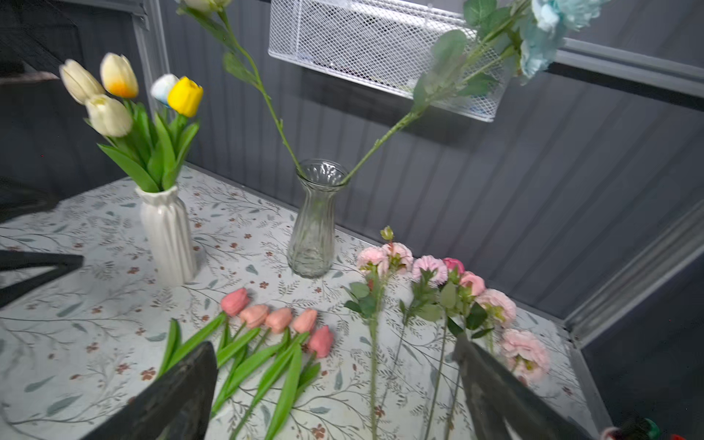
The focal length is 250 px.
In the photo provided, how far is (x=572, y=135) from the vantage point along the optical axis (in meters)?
0.425

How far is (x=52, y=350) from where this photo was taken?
0.339 m

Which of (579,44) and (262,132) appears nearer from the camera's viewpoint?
(579,44)

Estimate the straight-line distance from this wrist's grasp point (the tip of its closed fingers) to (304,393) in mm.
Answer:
336

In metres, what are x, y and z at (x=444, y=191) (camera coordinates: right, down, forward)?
(0.228, -0.050, 0.543)

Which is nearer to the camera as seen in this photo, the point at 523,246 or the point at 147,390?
the point at 147,390

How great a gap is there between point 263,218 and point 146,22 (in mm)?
518

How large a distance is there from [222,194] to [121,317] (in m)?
0.371

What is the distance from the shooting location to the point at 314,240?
1.519 ft

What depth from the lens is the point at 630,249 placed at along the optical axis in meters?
0.472

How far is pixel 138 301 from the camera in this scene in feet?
1.362

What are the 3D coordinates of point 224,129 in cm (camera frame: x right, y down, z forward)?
(-32.5, -22.5, 68.9)

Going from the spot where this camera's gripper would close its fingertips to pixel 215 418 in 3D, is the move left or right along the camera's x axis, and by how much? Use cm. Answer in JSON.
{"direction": "left", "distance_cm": 16.4}

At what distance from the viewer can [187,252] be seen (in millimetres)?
430

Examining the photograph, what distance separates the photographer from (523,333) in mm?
452

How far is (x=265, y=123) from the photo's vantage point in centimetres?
63.7

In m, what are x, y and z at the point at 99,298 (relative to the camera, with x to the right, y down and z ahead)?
(-0.399, 0.128, 0.406)

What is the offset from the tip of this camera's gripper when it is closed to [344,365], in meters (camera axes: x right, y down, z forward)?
(0.004, 0.178, 0.309)

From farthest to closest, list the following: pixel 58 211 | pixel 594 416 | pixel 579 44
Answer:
pixel 58 211, pixel 594 416, pixel 579 44

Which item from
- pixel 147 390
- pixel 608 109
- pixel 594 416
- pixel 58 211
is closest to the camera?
pixel 147 390

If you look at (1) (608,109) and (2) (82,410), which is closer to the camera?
(2) (82,410)

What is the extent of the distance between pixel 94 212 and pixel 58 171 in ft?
0.431

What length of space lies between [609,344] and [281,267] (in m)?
0.688

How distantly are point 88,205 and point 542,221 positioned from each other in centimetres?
98.9

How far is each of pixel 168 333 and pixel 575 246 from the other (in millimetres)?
766

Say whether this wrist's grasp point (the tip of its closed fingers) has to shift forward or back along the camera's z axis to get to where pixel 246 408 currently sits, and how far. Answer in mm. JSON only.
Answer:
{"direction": "forward", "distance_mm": 240}

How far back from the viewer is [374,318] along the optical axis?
0.461 m
